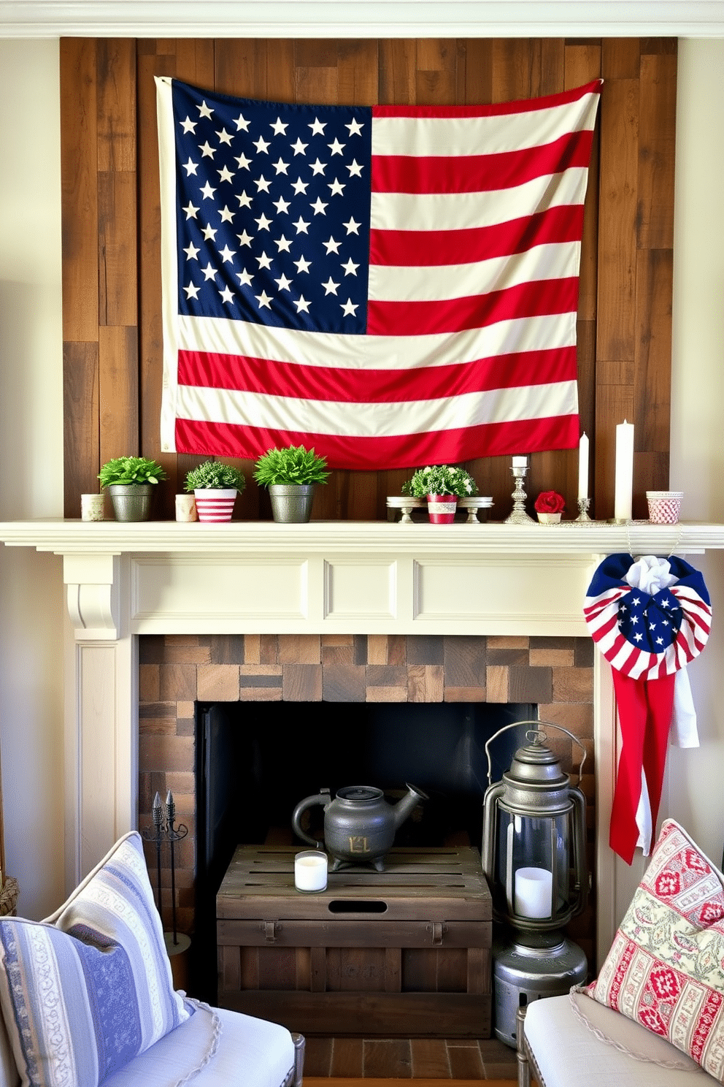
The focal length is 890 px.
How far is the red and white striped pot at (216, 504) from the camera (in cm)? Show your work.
Endpoints: (194, 493), (237, 493)
Actual size ≈ 11.9 cm
Size in pixels = 237 − 194 = 43 px
Distance from the camera = focal length × actual size ÷ size in pixels = 890 × 11.9 ÷ 43 = 246.3 cm
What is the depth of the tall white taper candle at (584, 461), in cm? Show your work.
Endpoints: (584, 432), (583, 498)
Actual size ≈ 18.5 cm
Size in pixels = √((584 − 583)² + (498 − 432)²) = 66 px
Distance from the camera = focal length × actual size ÷ size in pixels = 890 × 18.5 ÷ 66 = 249.5 cm
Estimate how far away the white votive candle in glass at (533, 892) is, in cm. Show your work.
Endpoints: (533, 867), (533, 918)
Actual size ≈ 14.0 cm
Size in pixels = 918 − 867 = 51 px
Distance from the camera = focal length × actual size ÷ size in pixels = 890 × 14.0 ÷ 51 = 244.3 cm
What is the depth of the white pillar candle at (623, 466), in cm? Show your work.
Endpoints: (625, 420), (622, 523)
Actual size ≈ 28.8 cm
Size in pixels = √((625 − 622)² + (523 − 420)²) = 103 px
Distance from the camera = focal length × actual size ÷ size in pixels = 890 × 28.8 ÷ 103 = 248.9 cm
